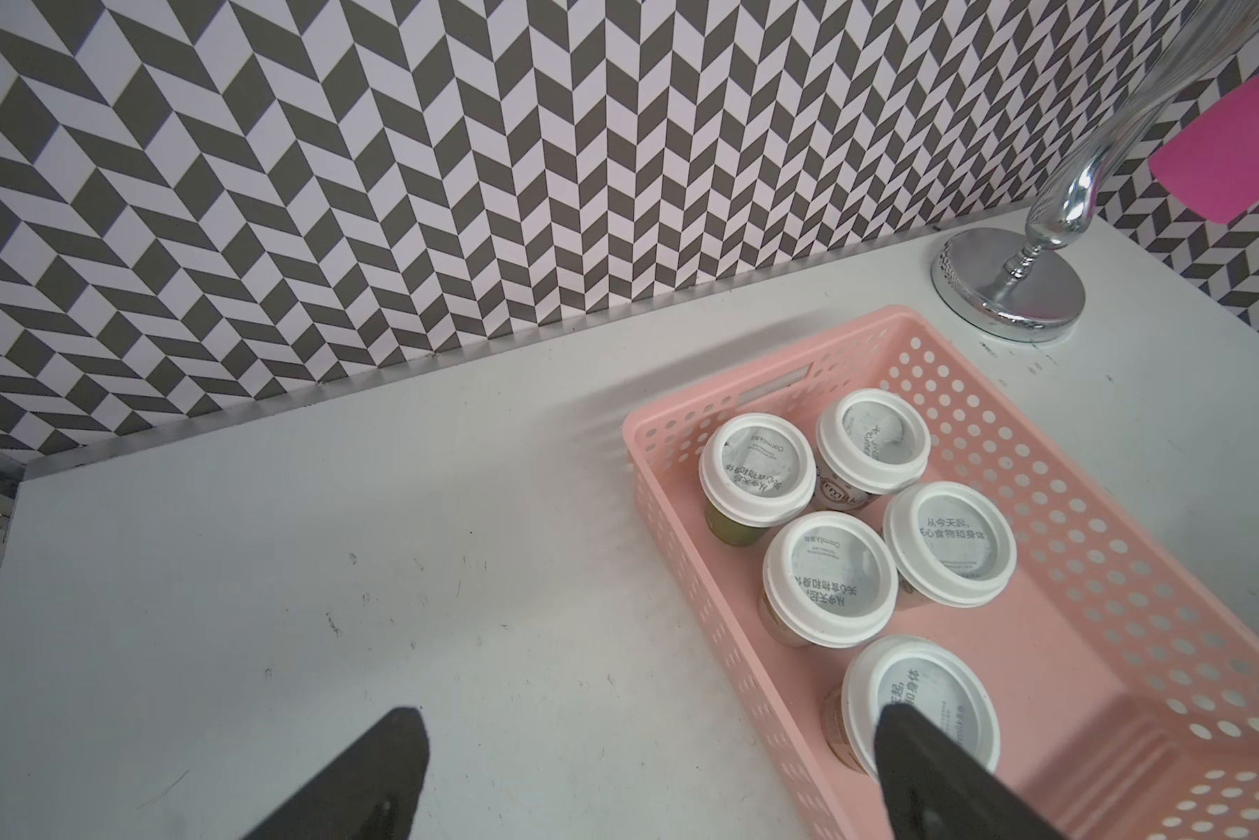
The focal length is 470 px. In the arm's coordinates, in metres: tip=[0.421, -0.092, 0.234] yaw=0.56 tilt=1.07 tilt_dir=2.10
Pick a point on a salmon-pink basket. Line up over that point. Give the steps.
Salmon-pink basket: pixel (1107, 652)
Spot straight below the gripper: (607, 762)
Error right in the image ~ 0.332 m
Error up in the image ~ 0.057 m
Image right, in the arm's axes = (cos(yaw), sin(yaw)) = (cos(0.56), sin(0.56)) = (0.847, 0.531)
Image up, in the arm's axes = (-sin(yaw), cos(yaw)) = (-0.531, 0.847)
Move = error right * image right + error up * image up = 0.332 * (0.847, 0.531) + 0.057 * (-0.531, 0.847) = (0.251, 0.225) m
Goal = tip + move = (0.421, -0.092) + (0.251, 0.225) = (0.672, 0.133) m
Distance to move = sqrt(0.251**2 + 0.225**2) = 0.337 m
Already lined up (within 0.02 m)? 0.337 >= 0.02, so no
